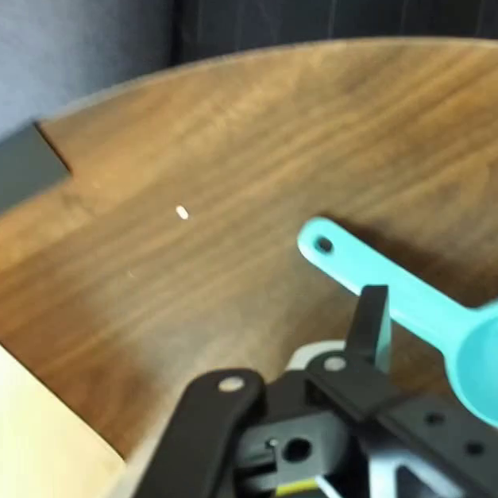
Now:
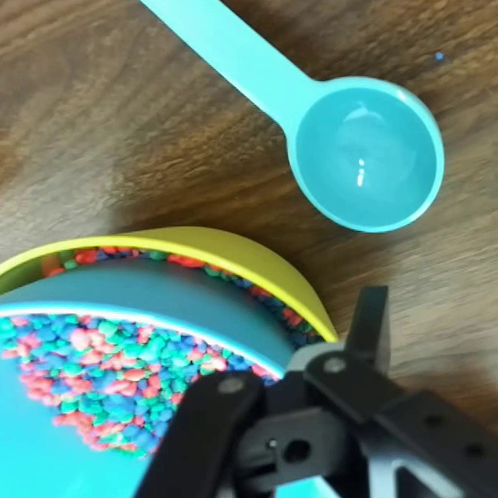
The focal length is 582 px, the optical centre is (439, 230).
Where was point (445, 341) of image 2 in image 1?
out of view
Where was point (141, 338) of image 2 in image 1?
out of view
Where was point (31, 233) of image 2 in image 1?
hidden
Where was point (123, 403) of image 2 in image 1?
out of view
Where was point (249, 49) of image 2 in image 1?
[410, 292]
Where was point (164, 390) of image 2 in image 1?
out of view
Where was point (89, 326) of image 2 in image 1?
out of view
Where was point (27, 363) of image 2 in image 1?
out of view
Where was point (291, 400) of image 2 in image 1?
on the gripper
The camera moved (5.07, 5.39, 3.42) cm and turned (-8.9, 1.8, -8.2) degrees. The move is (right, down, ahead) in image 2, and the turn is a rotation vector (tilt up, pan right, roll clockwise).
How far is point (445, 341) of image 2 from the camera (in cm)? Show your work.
Same point in image 1: out of view, so can't triangulate
Depth by eye ≈ 31.9 cm
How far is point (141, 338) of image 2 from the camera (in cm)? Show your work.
Same point in image 1: out of view, so can't triangulate
Depth by eye ≈ 25.2 cm
